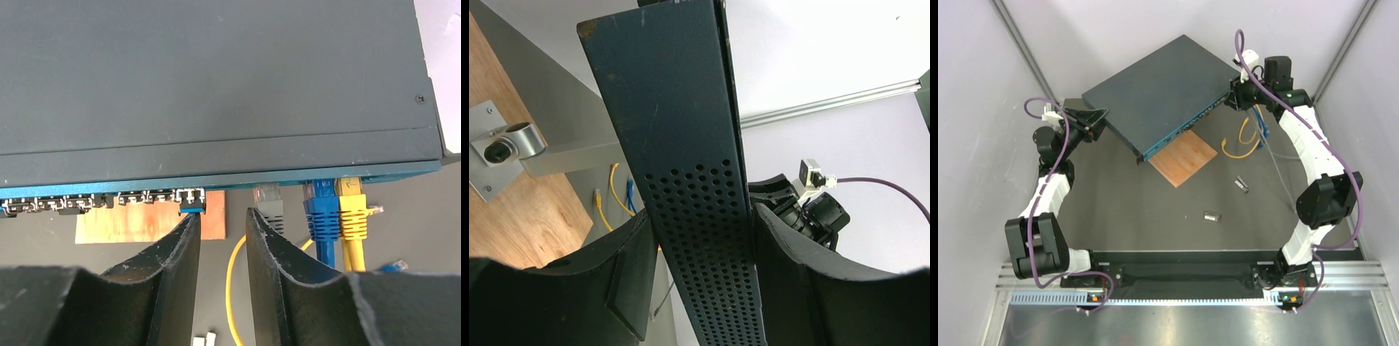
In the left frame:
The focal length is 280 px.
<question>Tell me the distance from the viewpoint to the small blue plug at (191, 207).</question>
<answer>137 mm.</answer>
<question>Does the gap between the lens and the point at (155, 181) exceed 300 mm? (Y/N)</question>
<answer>N.</answer>
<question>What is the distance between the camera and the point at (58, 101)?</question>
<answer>136 mm.</answer>
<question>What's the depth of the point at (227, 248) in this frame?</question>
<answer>407 mm.</answer>
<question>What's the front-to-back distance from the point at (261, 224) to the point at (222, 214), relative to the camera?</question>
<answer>296 mm.</answer>
